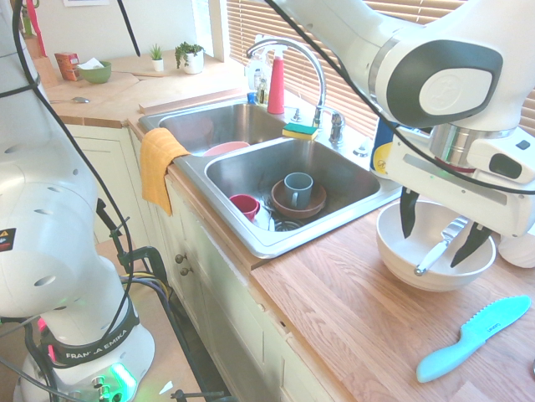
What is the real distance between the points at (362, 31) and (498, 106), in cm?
17.2
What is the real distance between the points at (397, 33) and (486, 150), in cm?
16.1
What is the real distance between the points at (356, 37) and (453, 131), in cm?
16.0
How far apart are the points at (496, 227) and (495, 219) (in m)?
0.010
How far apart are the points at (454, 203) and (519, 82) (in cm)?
16.4
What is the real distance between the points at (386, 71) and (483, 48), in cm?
8.5
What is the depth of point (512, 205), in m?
0.379
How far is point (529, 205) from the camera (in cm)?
36.0
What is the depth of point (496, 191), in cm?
39.1
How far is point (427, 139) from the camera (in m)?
0.450
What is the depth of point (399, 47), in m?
0.321
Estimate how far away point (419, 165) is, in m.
0.463
